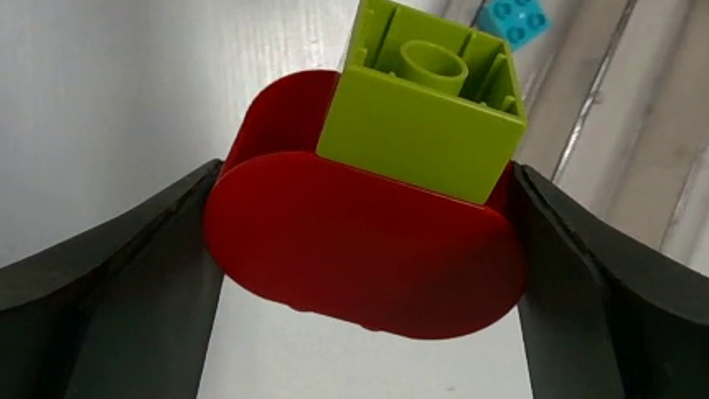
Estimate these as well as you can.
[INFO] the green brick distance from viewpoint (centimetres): 10.5
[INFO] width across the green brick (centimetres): 3.1
